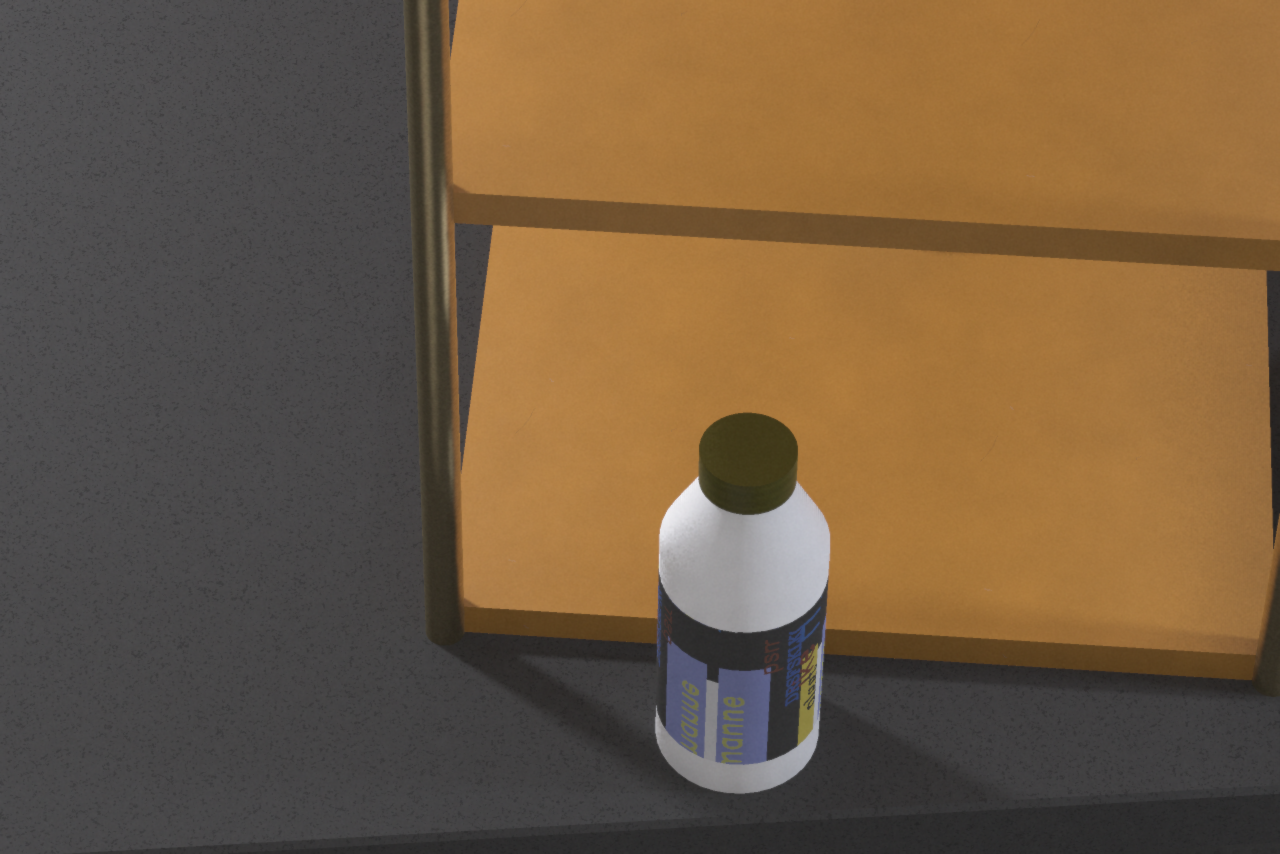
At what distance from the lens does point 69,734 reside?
1528 mm

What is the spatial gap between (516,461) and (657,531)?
56mm

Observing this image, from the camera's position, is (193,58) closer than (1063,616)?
No

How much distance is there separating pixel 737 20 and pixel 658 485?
0.636 ft

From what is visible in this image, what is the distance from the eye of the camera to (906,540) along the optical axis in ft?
5.150

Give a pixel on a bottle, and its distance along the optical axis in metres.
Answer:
[741,612], 1.448 metres

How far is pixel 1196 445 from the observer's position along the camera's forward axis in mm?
1599

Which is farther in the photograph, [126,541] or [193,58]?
[193,58]

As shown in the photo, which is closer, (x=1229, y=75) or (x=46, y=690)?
(x=1229, y=75)

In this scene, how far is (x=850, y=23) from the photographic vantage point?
145.7 cm

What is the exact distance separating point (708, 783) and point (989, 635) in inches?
4.20

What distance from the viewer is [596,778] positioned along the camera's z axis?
1518mm

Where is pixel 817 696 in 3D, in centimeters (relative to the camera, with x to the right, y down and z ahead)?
(5.6, 8.6, 150.5)

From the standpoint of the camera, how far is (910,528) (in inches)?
61.94

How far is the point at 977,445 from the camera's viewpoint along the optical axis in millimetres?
1598

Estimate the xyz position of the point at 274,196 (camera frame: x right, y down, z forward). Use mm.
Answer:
(-130, -82, 1692)

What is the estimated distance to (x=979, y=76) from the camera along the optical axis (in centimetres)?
144.2

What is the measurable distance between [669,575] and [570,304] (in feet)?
0.677
